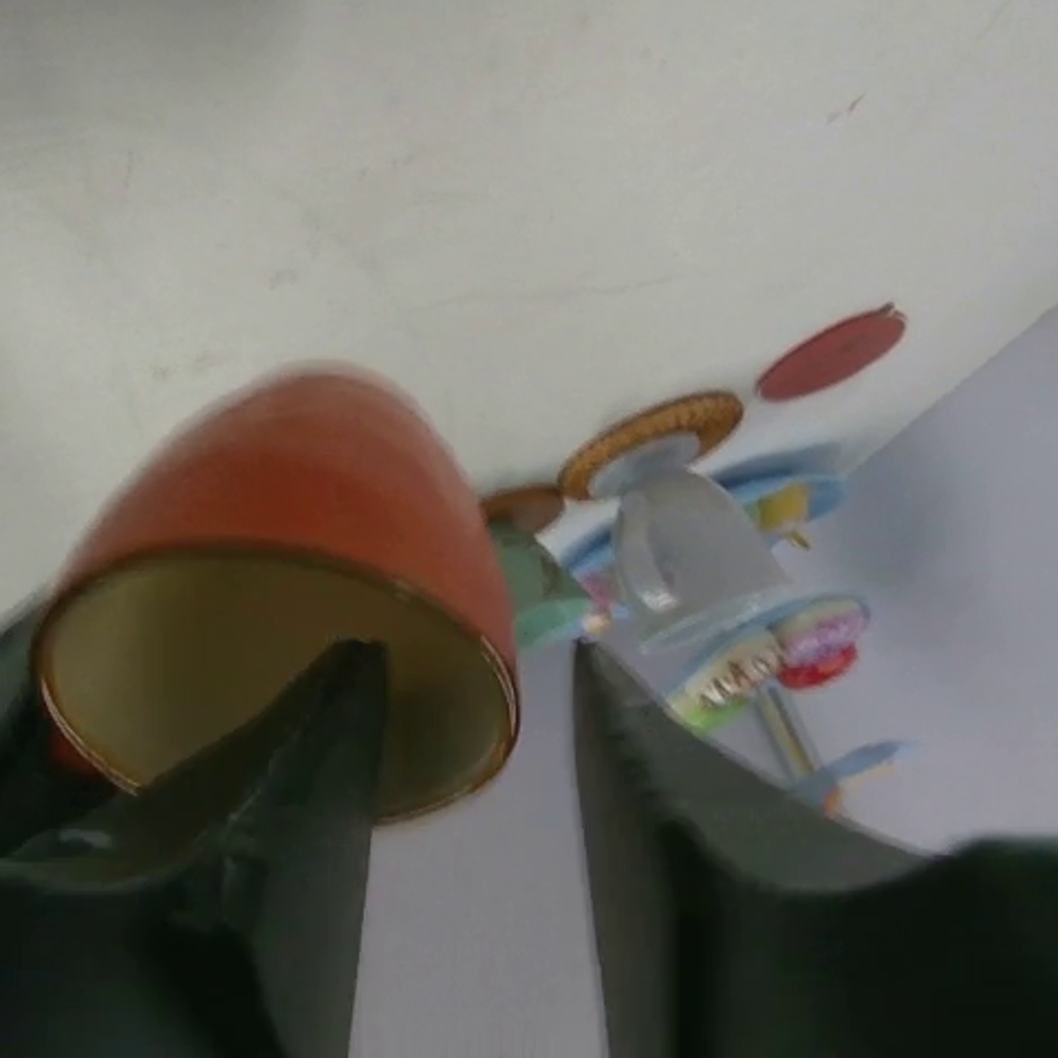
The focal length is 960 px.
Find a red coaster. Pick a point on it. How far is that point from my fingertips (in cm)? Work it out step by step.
Where the fingertips would meet: at (473, 657), depth ~ 14.9 cm
Red coaster: at (825, 362), depth ~ 51.8 cm
Ahead = object depth - fingertip depth = 51.8 - 14.9 = 36.9 cm
Right of the fingertips ~ 18.7 cm
Down from the fingertips ~ -11.4 cm
Straight-line distance = sqrt(ahead**2 + right**2 + down**2) = sqrt(36.9**2 + 18.7**2 + (-11.4)**2) = 42.9 cm
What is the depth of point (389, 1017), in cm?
79.1
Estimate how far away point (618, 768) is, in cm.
9.5
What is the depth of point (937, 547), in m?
0.706
